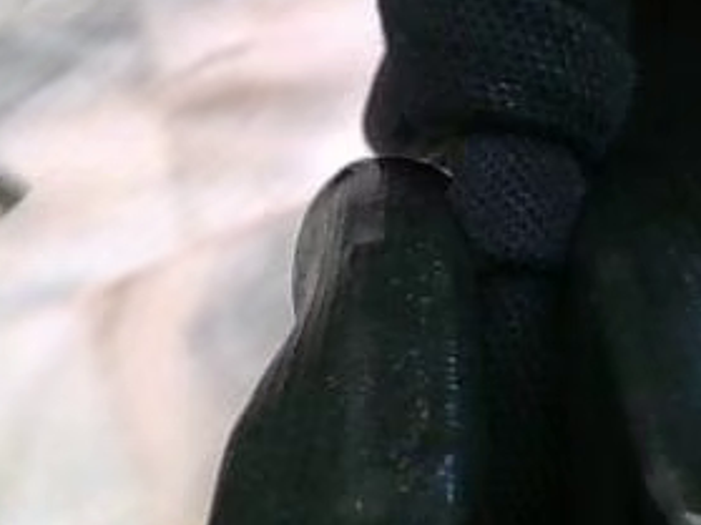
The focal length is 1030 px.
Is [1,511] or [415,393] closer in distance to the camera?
[415,393]

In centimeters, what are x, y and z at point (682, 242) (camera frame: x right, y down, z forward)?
(2.3, -0.1, 7.1)

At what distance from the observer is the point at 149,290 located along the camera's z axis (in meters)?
0.974

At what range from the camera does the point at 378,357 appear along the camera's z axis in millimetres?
63

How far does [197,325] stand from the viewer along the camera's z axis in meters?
0.950

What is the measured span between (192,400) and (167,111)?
11.70 inches

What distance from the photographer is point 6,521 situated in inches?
36.81

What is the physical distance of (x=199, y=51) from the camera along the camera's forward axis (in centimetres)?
105.5

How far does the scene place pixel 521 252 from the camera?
77 millimetres

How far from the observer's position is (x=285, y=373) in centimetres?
6.7

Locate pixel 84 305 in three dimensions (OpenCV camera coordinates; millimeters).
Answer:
(-247, 38, 985)

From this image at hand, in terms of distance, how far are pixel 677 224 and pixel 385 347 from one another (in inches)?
0.96

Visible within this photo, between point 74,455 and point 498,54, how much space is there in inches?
36.05

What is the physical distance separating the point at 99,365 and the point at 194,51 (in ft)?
1.085

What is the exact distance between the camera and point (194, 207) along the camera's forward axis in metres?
0.993

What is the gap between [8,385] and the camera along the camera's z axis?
97.6cm

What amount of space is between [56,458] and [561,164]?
3.027 ft

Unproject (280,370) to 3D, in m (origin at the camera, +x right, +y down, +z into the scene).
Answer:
(-0.004, 0.007, 0.068)

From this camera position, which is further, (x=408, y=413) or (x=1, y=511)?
(x=1, y=511)

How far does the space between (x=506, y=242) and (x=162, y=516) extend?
34.15 inches
